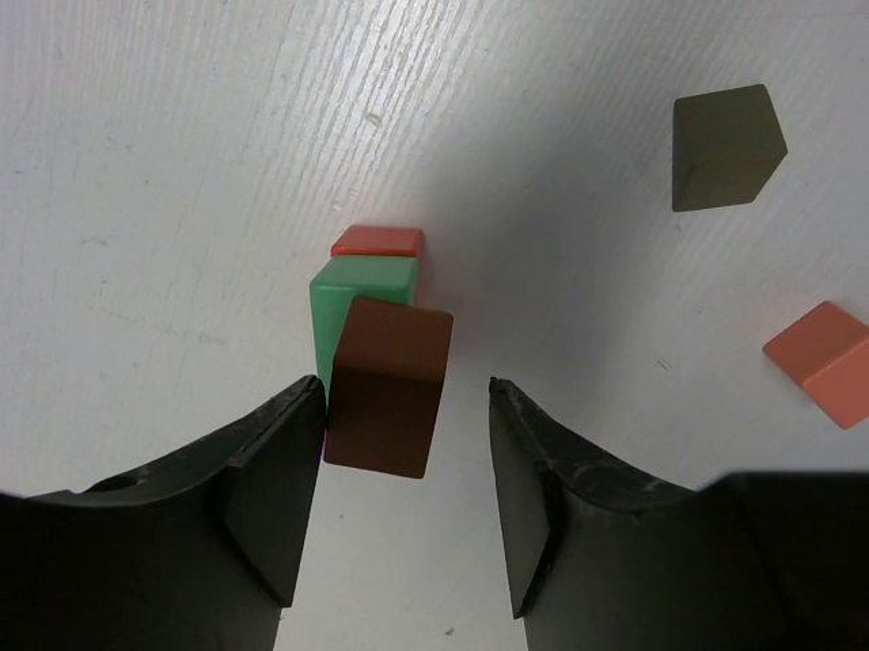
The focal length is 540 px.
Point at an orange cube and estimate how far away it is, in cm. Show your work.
Pixel: (360, 240)
Edges: (337, 241), (423, 242)
Size in pixels = √((423 - 337)² + (242 - 241)²) = 86 px
Physical size ≈ 3.1 cm
Depth = focal length × physical size / size in pixels = 540 × 3.1 / 86 = 19.5 cm
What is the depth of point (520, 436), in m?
0.100
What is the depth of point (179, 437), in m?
0.262
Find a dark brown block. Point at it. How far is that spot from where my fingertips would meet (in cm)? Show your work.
Where the fingertips would meet: pixel (405, 390), depth ≈ 14.9 cm
Dark brown block: pixel (394, 346), depth ≈ 14.5 cm
Ahead = object depth - fingertip depth = 14.5 - 14.9 = -0.4 cm
Right of the fingertips ≈ -0.3 cm
Down from the fingertips ≈ -1.2 cm
Distance = √(ahead² + right² + down²) = √((-0.4)² + (-0.3)² + (-1.2)²) = 1.3 cm
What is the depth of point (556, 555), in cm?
7.4
